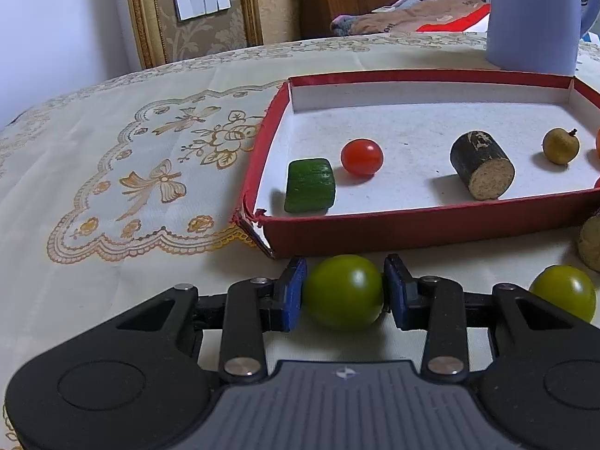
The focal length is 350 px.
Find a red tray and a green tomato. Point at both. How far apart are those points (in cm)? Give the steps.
Red tray: pixel (441, 225), depth ≈ 16.7 cm
Green tomato: pixel (342, 298), depth ≈ 12.5 cm
Difference in the image plane ≈ 5.3 cm
Depth difference = 16.7 − 12.5 = 4.2 cm
Total distance = √(difference in the image plane² + depth difference²) = √(5.3² + 4.2²) = 6.8 cm
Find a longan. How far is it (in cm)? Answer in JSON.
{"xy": [560, 146], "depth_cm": 22.9}
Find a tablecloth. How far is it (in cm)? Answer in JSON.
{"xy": [117, 160], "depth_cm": 28.1}
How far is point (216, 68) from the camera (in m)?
0.488
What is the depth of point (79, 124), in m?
0.371
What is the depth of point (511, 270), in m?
0.165
